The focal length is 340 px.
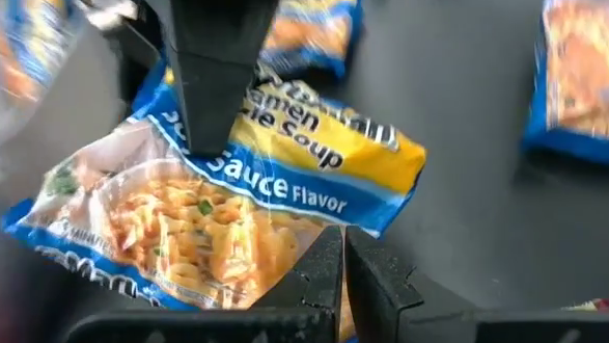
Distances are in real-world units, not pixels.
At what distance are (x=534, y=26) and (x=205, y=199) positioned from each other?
29.2 cm

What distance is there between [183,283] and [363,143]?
7.3 cm

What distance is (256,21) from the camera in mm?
124

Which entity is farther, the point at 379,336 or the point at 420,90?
the point at 420,90

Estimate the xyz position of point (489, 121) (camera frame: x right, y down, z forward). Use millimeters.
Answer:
(124, -34, 222)

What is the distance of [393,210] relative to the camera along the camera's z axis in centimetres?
12.0

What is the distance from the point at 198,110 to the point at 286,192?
40 millimetres

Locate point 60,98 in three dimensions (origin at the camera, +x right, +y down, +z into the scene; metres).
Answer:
(-0.201, -0.060, 0.280)

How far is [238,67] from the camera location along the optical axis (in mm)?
119

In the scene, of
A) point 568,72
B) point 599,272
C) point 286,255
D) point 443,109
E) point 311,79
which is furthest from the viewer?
point 311,79

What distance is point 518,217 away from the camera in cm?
18.0

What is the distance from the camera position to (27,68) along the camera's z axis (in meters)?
0.345

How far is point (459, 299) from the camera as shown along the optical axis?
0.060 m

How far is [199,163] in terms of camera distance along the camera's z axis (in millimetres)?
109

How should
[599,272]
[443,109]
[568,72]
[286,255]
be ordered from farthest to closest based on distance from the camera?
1. [443,109]
2. [568,72]
3. [599,272]
4. [286,255]

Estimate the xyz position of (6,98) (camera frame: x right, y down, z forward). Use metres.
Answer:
(-0.320, -0.078, 0.367)

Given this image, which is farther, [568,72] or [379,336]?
[568,72]

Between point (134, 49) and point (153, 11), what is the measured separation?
1.9 cm

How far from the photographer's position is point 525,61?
244mm

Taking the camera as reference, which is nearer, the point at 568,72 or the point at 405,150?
the point at 405,150

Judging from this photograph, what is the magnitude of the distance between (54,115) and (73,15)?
0.122 meters

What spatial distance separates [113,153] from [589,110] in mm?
218

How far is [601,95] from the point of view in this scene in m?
0.170
